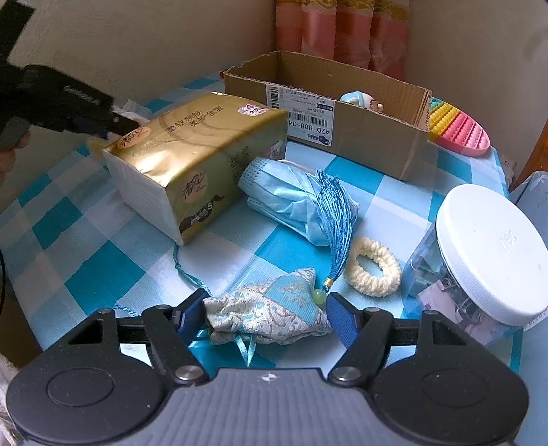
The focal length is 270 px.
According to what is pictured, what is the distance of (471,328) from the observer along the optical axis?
110mm

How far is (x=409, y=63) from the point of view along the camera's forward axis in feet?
2.664

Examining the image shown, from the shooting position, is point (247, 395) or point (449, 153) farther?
point (449, 153)

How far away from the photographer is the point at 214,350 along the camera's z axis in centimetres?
13.5

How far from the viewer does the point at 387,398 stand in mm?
44

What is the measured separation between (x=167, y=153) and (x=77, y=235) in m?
0.122

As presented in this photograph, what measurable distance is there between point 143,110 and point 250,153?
195 millimetres

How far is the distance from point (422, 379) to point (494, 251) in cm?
10.3

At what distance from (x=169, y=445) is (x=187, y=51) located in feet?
1.720

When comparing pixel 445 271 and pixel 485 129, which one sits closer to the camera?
pixel 445 271

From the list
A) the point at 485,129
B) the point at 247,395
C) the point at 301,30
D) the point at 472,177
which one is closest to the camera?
the point at 247,395

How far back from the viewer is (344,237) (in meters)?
0.166

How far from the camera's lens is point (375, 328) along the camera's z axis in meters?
0.078

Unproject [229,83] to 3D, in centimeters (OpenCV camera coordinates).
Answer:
(-4.8, -15.5, 26.5)

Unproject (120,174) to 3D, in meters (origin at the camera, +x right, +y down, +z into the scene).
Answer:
(-0.116, -0.038, 0.176)

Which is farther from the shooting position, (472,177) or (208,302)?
(472,177)

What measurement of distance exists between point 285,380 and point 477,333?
0.127 m

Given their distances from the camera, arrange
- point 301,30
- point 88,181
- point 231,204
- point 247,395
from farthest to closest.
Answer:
point 301,30 → point 88,181 → point 231,204 → point 247,395

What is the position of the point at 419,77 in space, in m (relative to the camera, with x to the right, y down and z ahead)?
(0.575, -0.580, 0.828)

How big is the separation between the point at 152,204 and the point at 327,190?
121 millimetres

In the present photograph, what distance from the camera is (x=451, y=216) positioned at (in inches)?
4.78

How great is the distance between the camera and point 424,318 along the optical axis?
0.080 m

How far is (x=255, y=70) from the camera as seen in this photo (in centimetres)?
30.7
